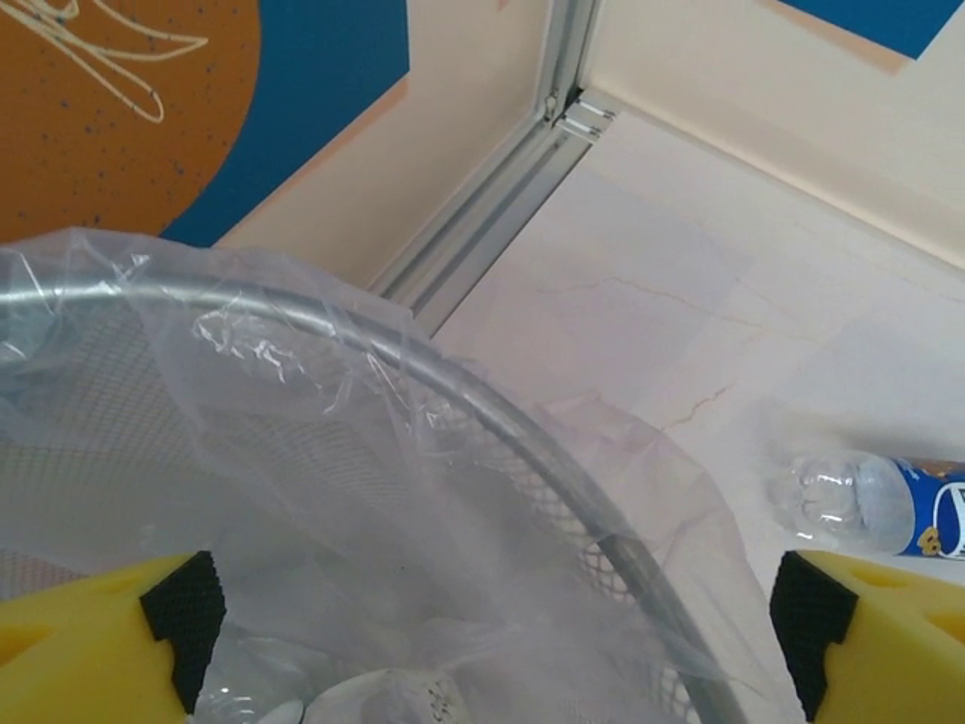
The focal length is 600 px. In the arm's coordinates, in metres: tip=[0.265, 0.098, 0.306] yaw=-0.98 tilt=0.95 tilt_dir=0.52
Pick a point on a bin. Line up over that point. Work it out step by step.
Bin: pixel (454, 398)
Where the gripper would land: (443, 658)
Error right in the image ≈ -0.006 m
Error up in the image ≈ 0.039 m
Image right, in the arm's axes = (cos(yaw), sin(yaw)) = (cos(-0.98), sin(-0.98)) = (0.557, -0.830)
Image up, in the arm's axes = (-sin(yaw), cos(yaw)) = (0.830, 0.557)
Move = error right * image right + error up * image up = -0.006 * (0.557, -0.830) + 0.039 * (0.830, 0.557) = (0.029, 0.027) m
Goal = tip + move = (0.265, 0.098) + (0.029, 0.027) = (0.294, 0.125) m
Distance to move = sqrt(0.029^2 + 0.027^2) = 0.040 m
Lined up to begin with (within 0.02 m)? 0.040 >= 0.02, so no
